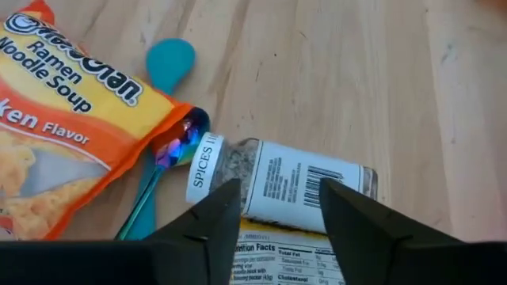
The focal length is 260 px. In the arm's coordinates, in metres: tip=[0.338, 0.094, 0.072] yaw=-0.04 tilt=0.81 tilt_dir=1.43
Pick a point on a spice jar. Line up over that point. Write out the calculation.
Spice jar: pixel (277, 184)
Going straight down, the gripper lands at: (269, 201)
Error right in the image ≈ 0.005 m
Error up in the image ≈ 0.009 m
Image right, in the arm's axes = (cos(yaw), sin(yaw)) = (cos(-0.04), sin(-0.04)) = (0.999, -0.040)
Image up, in the arm's axes = (-sin(yaw), cos(yaw)) = (0.040, 0.999)
Move = error right × image right + error up × image up = 0.005 × (0.999, -0.040) + 0.009 × (0.040, 0.999) = (0.005, 0.009) m
Goal = tip + move = (0.338, 0.094) + (0.005, 0.009) = (0.343, 0.103) m
Distance to move = √(0.005² + 0.009²) = 0.010 m
Lined up before moving (within 0.02 m)? 0.010 < 0.02, so yes
